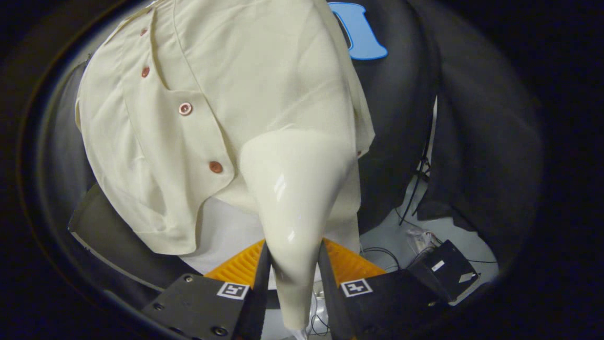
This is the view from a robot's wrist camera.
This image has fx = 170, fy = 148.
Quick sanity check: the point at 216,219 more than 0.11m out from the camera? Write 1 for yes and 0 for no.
1
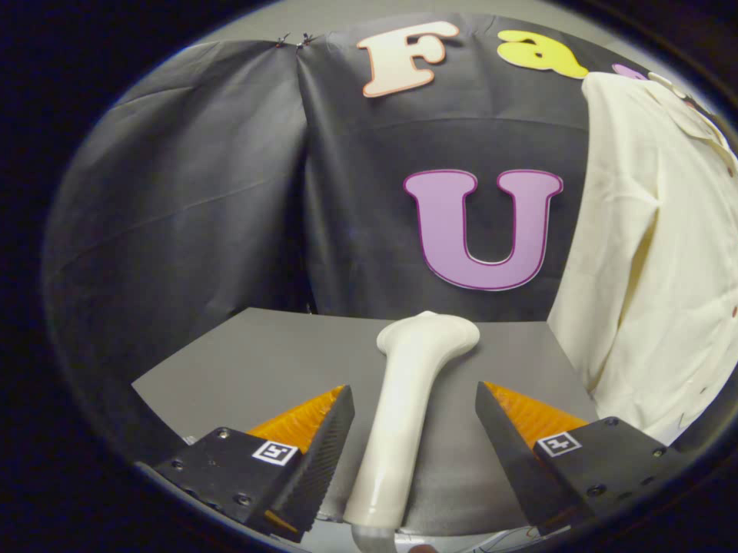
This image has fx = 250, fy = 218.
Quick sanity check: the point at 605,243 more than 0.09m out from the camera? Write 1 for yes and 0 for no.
1
